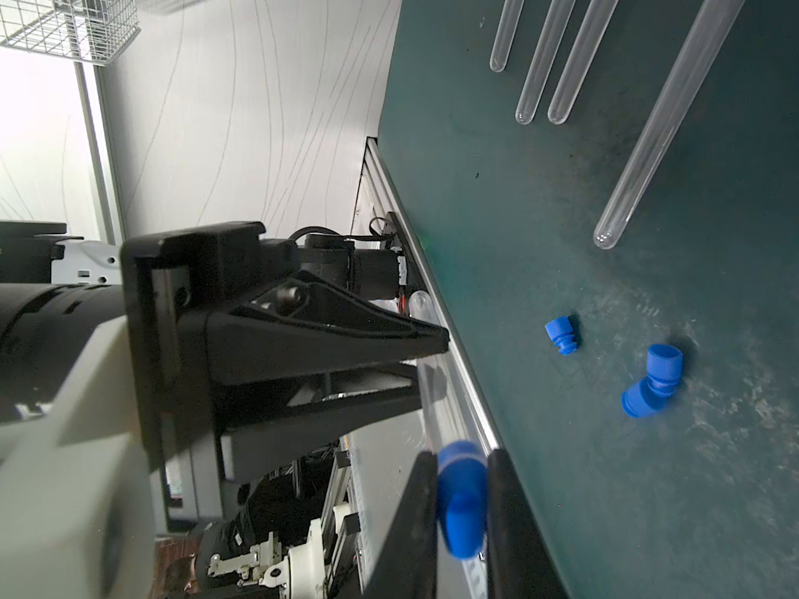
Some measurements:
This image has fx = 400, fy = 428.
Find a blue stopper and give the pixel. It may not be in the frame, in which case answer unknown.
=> 462,498
